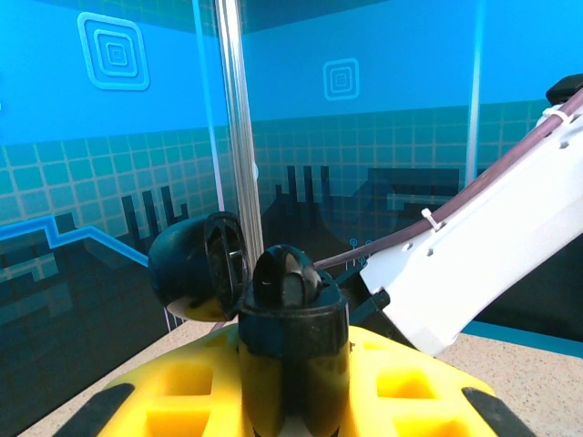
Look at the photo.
Operator: How far is pixel (81,236) from where the picture was taken?
Robot: 57.0 centimeters.
Operator: How far is pixel (90,270) from where the picture was taken?
Robot: 58.6 centimeters.
Operator: How far is pixel (526,144) from where the picture was taken?
Robot: 21.1 centimeters.
Operator: How far is pixel (179,147) from where the picture was taken?
Robot: 72.6 centimeters.
Operator: How far is pixel (581,137) from where the picture was taken?
Robot: 18.9 centimeters.
Operator: How far is pixel (472,20) from where the picture was taken?
Robot: 57.4 centimeters.
Operator: Give me the depth of pixel (21,71).
Robot: 48.6 centimeters.
Operator: distance pixel (526,144) and pixel (81,236)
Robot: 60.5 centimeters.
